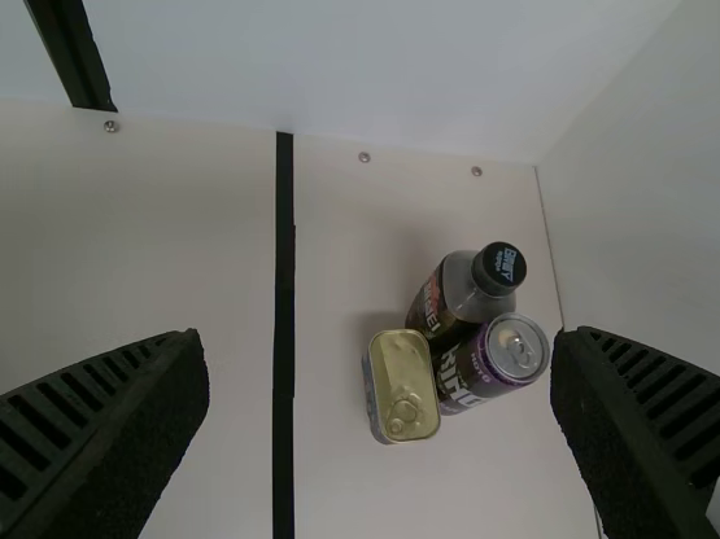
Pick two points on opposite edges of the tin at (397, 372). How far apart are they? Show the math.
True size ≈ 9.8 cm
Edges: (391, 331), (407, 441)
Size in pixels = sqrt((407 - 391)^2 + (441 - 331)^2) = 111 px
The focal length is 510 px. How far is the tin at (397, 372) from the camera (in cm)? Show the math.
Depth = focal length * true size / size in pixels = 510 * 9.8 / 111 = 45.0 cm
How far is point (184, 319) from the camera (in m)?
0.460
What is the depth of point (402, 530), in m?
0.455
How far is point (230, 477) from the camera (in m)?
0.427
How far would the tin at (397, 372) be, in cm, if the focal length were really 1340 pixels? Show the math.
Depth = focal length * true size / size in pixels = 1340 * 9.8 / 111 = 118.3 cm
